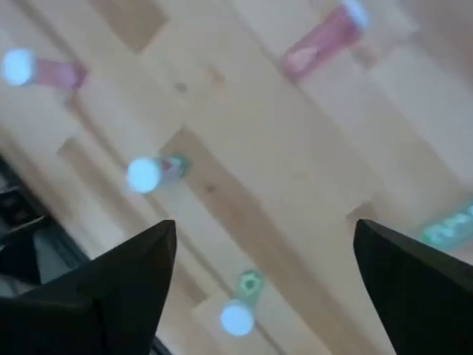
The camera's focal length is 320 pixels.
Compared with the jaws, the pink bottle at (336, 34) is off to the right.
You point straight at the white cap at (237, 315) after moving 0.4 inches to the left and 4.9 inches down.
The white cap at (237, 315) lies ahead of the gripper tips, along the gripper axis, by 3.7 inches.
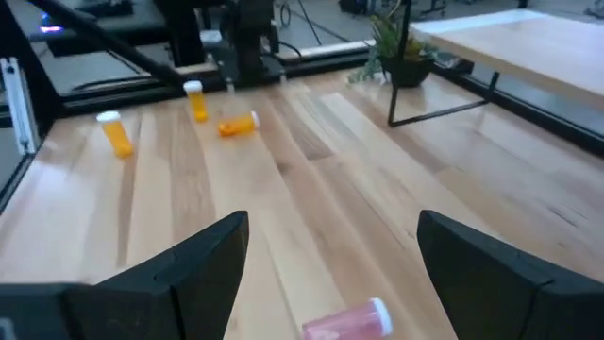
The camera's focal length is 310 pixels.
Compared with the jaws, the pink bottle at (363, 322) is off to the right.
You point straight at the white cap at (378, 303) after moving 1.7 inches to the right and 4.6 inches down.
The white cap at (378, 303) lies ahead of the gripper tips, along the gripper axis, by 3.2 inches.
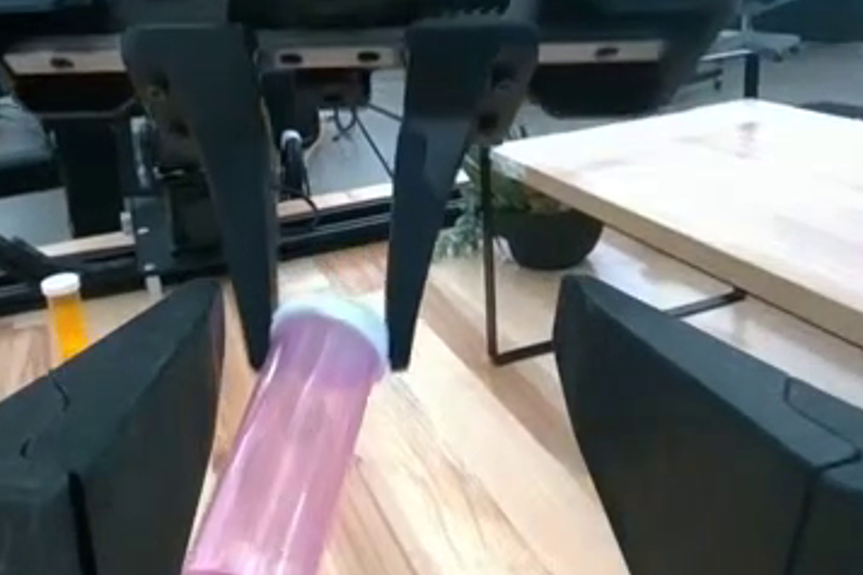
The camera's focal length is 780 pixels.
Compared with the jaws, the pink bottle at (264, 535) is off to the left.
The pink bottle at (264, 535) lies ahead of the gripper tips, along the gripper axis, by 0.2 inches.
